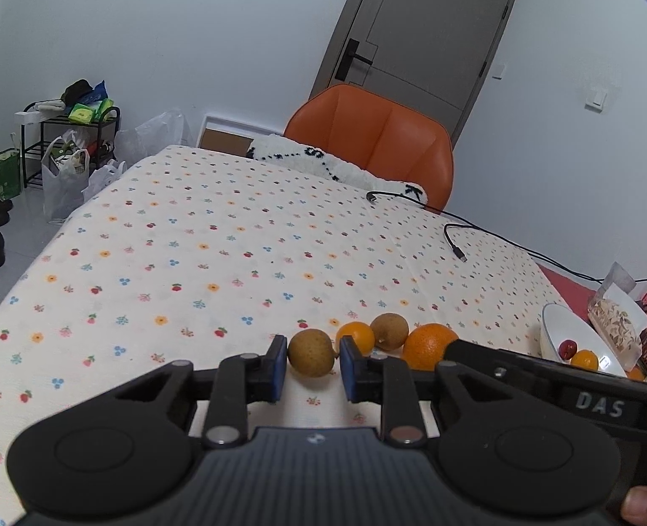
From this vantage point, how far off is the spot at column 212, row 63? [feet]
4.2
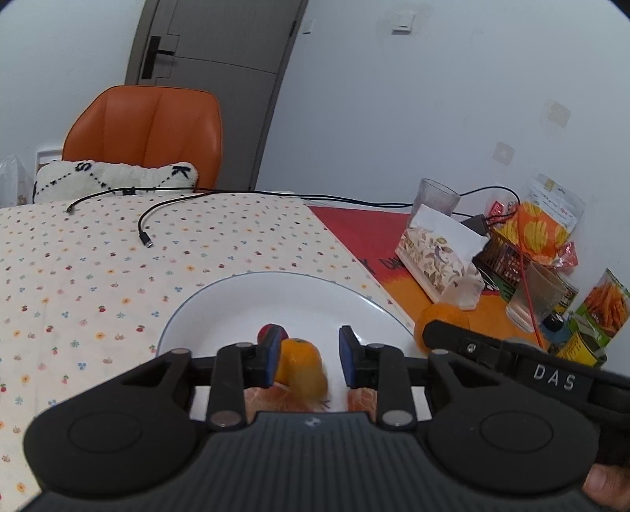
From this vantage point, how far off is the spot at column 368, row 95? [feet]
3.2
